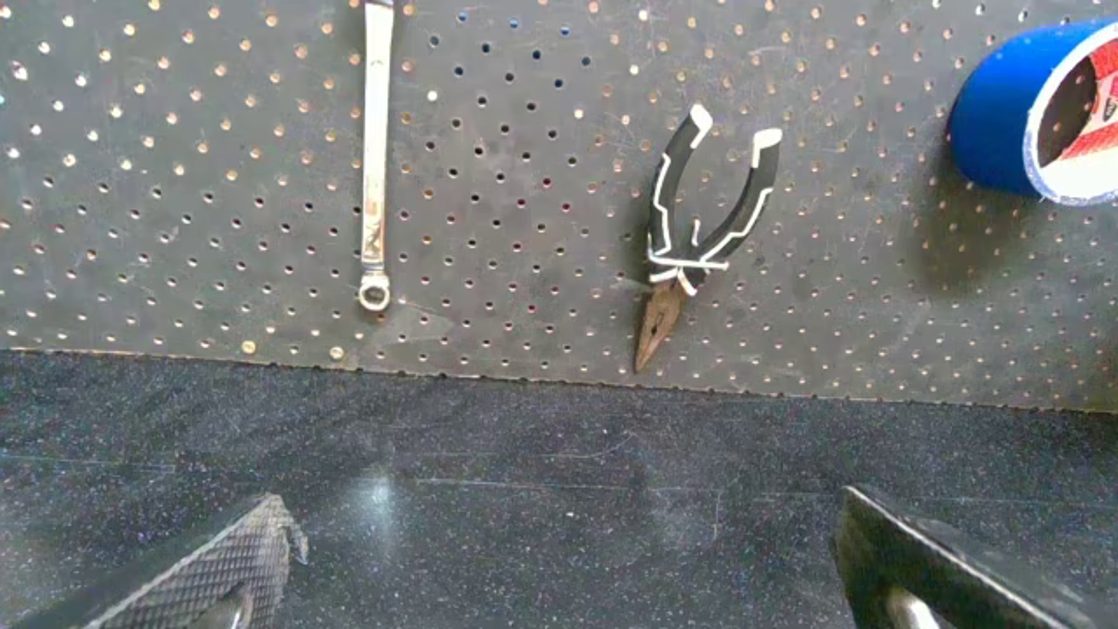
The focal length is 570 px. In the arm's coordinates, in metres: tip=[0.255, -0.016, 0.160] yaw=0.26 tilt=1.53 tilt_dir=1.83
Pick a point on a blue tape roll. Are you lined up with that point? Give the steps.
Blue tape roll: at (1040, 112)
Going straight down, the gripper lands: below the image
Error right in the image ~ 0.221 m
Error up in the image ~ 0.241 m
Image right, in the arm's axes = (cos(yaw), sin(yaw)) = (cos(0.26), sin(0.26)) = (0.966, 0.257)
Image up, in the arm's axes = (-sin(yaw), cos(yaw)) = (-0.257, 0.966)
Move = error right * image right + error up * image up = 0.221 * (0.966, 0.257) + 0.241 * (-0.257, 0.966) = (0.152, 0.290) m
Goal = tip + move = (0.255, -0.016) + (0.152, 0.290) = (0.407, 0.274) m
Distance to move = sqrt(0.152**2 + 0.290**2) = 0.327 m
Lined up (within 0.02 m)? 0.327 >= 0.02, so no
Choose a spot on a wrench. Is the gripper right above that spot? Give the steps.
Wrench: at (371, 159)
Going straight down, the gripper lands: below the image
Error right in the image ~ -0.108 m
Error up in the image ~ 0.227 m
Image right, in the arm's axes = (cos(yaw), sin(yaw)) = (cos(0.26), sin(0.26)) = (0.966, 0.257)
Image up, in the arm's axes = (-sin(yaw), cos(yaw)) = (-0.257, 0.966)
Move = error right * image right + error up * image up = -0.108 * (0.966, 0.257) + 0.227 * (-0.257, 0.966) = (-0.163, 0.192) m
Goal = tip + move = (0.255, -0.016) + (-0.163, 0.192) = (0.092, 0.176) m
Distance to move = sqrt((-0.163)**2 + 0.192**2) = 0.252 m
Lined up (within 0.02 m)? 0.252 >= 0.02, so no
